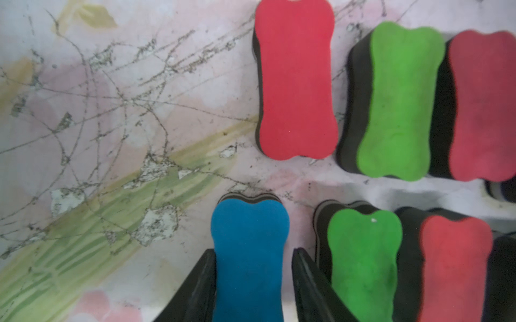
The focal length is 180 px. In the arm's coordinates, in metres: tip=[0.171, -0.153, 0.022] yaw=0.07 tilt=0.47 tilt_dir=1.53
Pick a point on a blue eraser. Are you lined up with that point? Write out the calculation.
Blue eraser: at (248, 251)
Spot straight below the gripper: (254, 259)
Gap right in the image ≈ -0.003 m
Gap up in the image ≈ 0.008 m
Image right, in the arm's axes = (cos(yaw), sin(yaw)) = (cos(0.07), sin(0.07)) = (0.998, 0.070)
Image up, in the arm's axes = (-sin(yaw), cos(yaw)) = (-0.070, 0.998)
Move = gap right × image right + gap up × image up = -0.003 × (0.998, 0.070) + 0.008 × (-0.070, 0.998) = (-0.004, 0.008) m
New position = tip + move = (0.171, -0.153) + (-0.004, 0.008) = (0.167, -0.145) m
Distance to move = √((-0.004)² + 0.008²) = 0.009 m
Lined up (within 0.02 m)? 0.009 < 0.02, so yes
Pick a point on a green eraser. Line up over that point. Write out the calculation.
Green eraser: at (363, 251)
Spot straight below the gripper: (254, 259)
Gap right in the image ≈ 0.054 m
Gap up in the image ≈ 0.006 m
Image right, in the arm's axes = (cos(yaw), sin(yaw)) = (cos(0.07), sin(0.07)) = (0.998, 0.070)
Image up, in the arm's axes = (-sin(yaw), cos(yaw)) = (-0.070, 0.998)
Move = gap right × image right + gap up × image up = 0.054 × (0.998, 0.070) + 0.006 × (-0.070, 0.998) = (0.053, 0.010) m
New position = tip + move = (0.171, -0.153) + (0.053, 0.010) = (0.224, -0.143) m
Distance to move = √(0.053² + 0.010²) = 0.054 m
Lined up before moving (within 0.02 m)? 0.054 ≥ 0.02, so no
